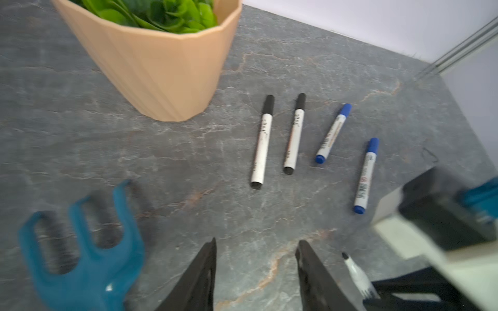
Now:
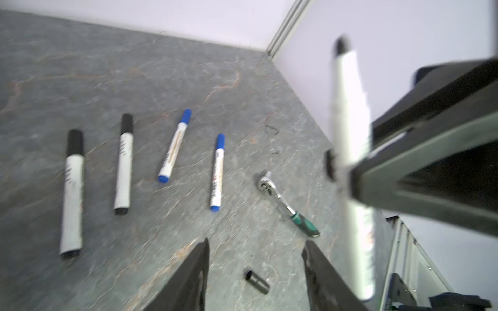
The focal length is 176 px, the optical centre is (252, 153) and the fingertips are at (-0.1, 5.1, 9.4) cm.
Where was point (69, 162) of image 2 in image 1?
[265, 118]
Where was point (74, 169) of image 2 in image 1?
[267, 124]
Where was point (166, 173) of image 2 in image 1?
[324, 155]
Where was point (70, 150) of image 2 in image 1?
[265, 109]
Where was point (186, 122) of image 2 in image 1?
[345, 116]
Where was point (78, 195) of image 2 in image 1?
[267, 145]
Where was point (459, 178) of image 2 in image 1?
out of view
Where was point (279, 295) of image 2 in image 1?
out of view
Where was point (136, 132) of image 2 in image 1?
[304, 111]
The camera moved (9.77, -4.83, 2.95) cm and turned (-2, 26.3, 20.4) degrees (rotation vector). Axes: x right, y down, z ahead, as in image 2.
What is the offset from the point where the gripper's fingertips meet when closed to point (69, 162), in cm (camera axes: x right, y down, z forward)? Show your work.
Match in image 1: (265, 118)
Lens distortion: small
Corrected for the turn = (265, 118) rotated by (2, -26.3, -20.4) degrees = (166, 121)
Shift in x = 166 − 69 = 97 px
Pixels from centre = 166 − 252 = -86 px
Depth = (focal length × move right − pixels from centre × move ahead) ÷ shift = (176 × 9.77 − (-86) × 2.95) ÷ 97 = (1719.52 − (-253.7)) ÷ 97 = 1973.22 ÷ 97 = 20.3 cm
Right of the camera = (x − centre x) × depth ÷ focal length = (69 − 252) × 20.3 ÷ 176 = -21.1 cm
Down from the camera = (y − centre y) × depth ÷ focal length = (162 − 153) × 20.3 ÷ 176 = 1.0 cm
Offset = (right, down, depth) − fingertips = (-21.1, 1.0, 20.3) − (-0.1, 5.1, 9.4) = (-21.0, -4.1, 10.9) cm
If I closed now, would that point be between the fingertips? no
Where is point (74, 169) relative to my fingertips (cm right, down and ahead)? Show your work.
Match in image 1: (267, 124)
Lens distortion: small
Corrected for the turn = (267, 124) rotated by (2, -26.3, -20.4) degrees = (171, 127)
Shift in x = 171 − 74 = 97 px
Pixels from centre = 171 − 252 = -81 px
Depth = (focal length × move right − pixels from centre × move ahead) ÷ shift = (176 × 9.77 − (-81) × 2.95) ÷ 97 = (1719.52 − (-238.95)) ÷ 97 = 1958.47 ÷ 97 = 20.2 cm
Right of the camera ≈ -20.6 cm
Down from the camera ≈ 1.8 cm
Offset = (right, down, depth) − fingertips = (-20.6, 1.8, 20.2) − (-0.1, 5.1, 9.4) = (-20.5, -3.3, 10.8) cm
If I closed now, would that point be between the fingertips? no
